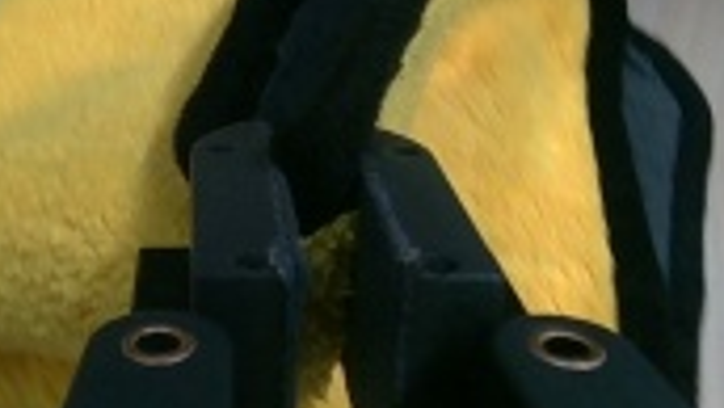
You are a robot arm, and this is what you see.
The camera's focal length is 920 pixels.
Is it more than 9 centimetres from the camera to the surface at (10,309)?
yep
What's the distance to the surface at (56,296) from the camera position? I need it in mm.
118 millimetres
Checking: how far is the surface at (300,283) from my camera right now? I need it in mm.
84 millimetres
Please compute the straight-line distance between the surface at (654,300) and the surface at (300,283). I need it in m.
0.139 metres
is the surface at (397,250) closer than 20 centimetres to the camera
yep
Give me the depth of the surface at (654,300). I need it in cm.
20.6 centimetres
